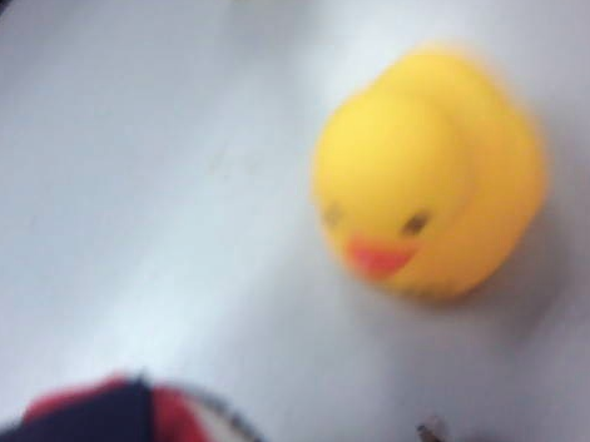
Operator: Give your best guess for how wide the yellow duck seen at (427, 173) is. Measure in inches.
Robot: 1.8
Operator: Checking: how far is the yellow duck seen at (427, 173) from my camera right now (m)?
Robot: 0.091
